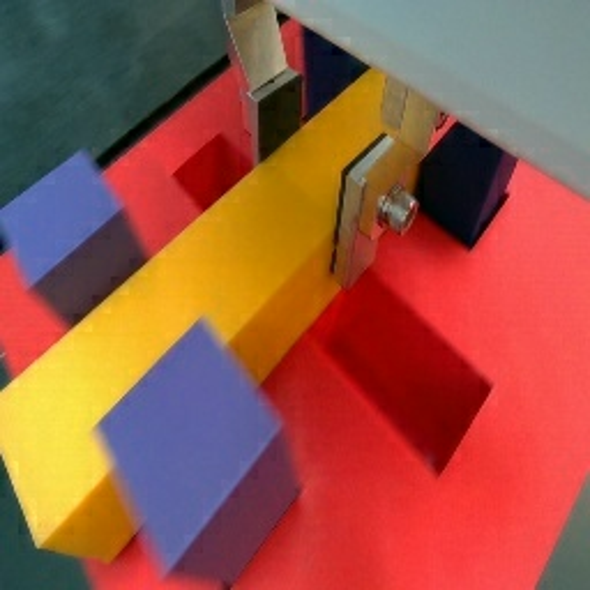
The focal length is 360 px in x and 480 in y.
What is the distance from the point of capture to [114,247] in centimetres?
11.1

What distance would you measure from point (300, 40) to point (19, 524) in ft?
0.86

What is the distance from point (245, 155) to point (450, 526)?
0.16m

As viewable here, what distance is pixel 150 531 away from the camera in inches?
2.73

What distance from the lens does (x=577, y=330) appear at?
0.13m

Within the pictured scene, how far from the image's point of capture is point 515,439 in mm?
121

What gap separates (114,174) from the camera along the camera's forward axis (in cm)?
19.8

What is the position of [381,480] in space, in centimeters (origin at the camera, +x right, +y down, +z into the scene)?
(3.1, 4.6, 12.0)

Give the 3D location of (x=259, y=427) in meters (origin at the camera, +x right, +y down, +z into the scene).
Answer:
(-0.006, 0.021, 0.076)

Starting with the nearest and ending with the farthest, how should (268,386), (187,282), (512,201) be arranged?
1. (187,282)
2. (268,386)
3. (512,201)

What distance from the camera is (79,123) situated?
0.899ft

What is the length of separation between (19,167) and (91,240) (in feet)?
0.71

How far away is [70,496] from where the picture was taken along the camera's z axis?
88 millimetres

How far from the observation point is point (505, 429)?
4.81 inches

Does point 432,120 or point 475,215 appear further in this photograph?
point 475,215

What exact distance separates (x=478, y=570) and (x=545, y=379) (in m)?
0.06

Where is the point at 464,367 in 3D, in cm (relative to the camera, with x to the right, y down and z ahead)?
(6.7, 2.0, 13.7)

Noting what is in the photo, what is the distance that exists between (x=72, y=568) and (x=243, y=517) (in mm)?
135

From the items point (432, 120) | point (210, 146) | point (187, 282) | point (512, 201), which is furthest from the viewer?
point (210, 146)

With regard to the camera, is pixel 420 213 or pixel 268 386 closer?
pixel 268 386

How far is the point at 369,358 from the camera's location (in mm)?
184

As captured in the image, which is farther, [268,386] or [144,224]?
[144,224]
